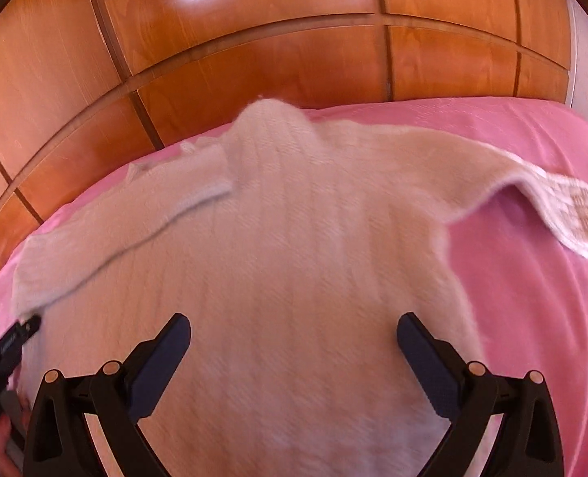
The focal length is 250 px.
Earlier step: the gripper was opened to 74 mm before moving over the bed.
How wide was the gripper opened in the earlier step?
74 mm

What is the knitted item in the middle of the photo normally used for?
Wearing to keep warm

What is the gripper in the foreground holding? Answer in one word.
Nothing

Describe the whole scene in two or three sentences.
A pale beige knit garment with long sleeves is spread out on a bright pink sheet, with one sleeve folded back on itself and the other stretched out to the side. Behind it is a shiny brown wooden panel with dark strips. Black gripper fingers show at the bottom of the view, and part of another dark device is at the left edge.

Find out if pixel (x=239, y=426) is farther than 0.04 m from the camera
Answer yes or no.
Yes

